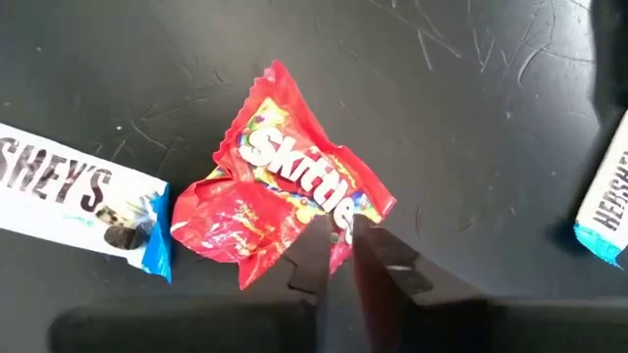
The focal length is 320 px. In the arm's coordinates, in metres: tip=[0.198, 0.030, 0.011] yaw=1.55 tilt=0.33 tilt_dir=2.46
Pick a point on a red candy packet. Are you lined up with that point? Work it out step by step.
Red candy packet: at (287, 177)
Where the gripper would land: (342, 229)
Offset right in the image: about -0.019 m
Offset up in the image: about 0.019 m
Image right, in the arm's axes = (cos(yaw), sin(yaw)) = (cos(1.55), sin(1.55)) = (0.021, 1.000)
Image up, in the arm's axes = (-sin(yaw), cos(yaw)) = (-1.000, 0.021)
Move = offset right * image right + offset up * image up = -0.019 * (0.021, 1.000) + 0.019 * (-1.000, 0.021) = (-0.019, -0.019) m
Target = tip + move = (0.198, 0.030) + (-0.019, -0.019) = (0.179, 0.011) m
Distance to move = sqrt((-0.019)^2 + (-0.019)^2) = 0.027 m
Lined up (within 0.02 m)? 0.027 >= 0.02, so no
